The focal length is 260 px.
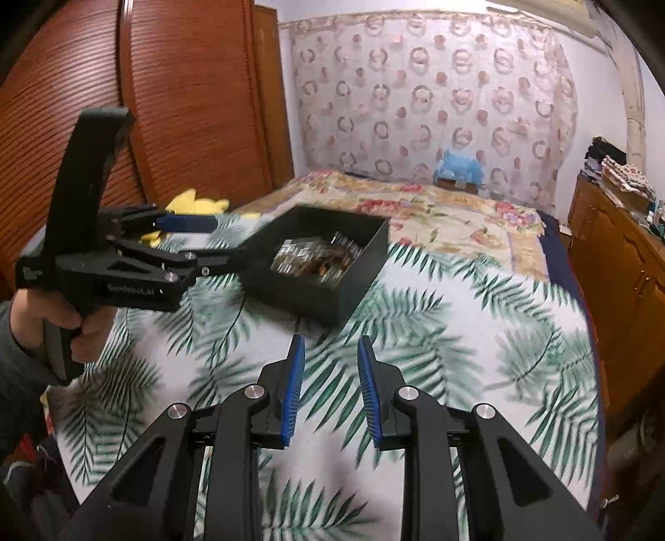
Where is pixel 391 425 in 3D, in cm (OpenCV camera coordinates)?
(1.9, 4.5, 7.0)

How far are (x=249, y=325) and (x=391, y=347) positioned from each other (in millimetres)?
140

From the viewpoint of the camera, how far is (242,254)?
0.168 metres

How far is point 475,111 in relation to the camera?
133.9 cm

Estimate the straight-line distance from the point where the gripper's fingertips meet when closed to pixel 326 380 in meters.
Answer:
0.078

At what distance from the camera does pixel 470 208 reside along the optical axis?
1.074 metres

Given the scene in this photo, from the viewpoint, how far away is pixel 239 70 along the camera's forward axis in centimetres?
90.4

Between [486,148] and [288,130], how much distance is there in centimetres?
173.3

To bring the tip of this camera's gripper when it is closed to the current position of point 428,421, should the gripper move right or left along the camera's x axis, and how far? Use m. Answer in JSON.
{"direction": "right", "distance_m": 0.028}

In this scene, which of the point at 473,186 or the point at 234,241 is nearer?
the point at 234,241

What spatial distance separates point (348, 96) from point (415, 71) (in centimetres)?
60.0

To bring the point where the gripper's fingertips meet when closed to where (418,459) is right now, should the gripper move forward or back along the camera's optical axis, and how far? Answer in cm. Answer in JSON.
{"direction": "back", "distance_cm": 7.8}

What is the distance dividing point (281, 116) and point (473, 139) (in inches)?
63.79

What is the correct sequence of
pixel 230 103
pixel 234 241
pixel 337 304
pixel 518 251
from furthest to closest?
pixel 230 103 > pixel 518 251 > pixel 234 241 > pixel 337 304

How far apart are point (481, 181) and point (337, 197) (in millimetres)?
1152

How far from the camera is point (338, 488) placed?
12.7 cm

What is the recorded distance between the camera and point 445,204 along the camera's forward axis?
111.6 cm

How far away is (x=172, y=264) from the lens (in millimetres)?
122

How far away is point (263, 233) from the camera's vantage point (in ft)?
0.944

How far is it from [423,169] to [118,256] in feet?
6.931

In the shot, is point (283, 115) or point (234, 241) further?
point (283, 115)

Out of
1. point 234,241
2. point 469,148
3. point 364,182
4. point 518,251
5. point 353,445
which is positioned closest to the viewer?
point 353,445

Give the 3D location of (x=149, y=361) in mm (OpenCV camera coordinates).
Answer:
(-195, 86, 214)

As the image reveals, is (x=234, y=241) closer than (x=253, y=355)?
No

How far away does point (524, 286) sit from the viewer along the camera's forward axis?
247 mm

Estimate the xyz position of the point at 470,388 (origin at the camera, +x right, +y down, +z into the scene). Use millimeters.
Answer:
(111, 86, 170)

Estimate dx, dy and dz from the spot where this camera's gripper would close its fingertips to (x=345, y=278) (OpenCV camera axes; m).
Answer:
(0.011, -0.038, 0.078)
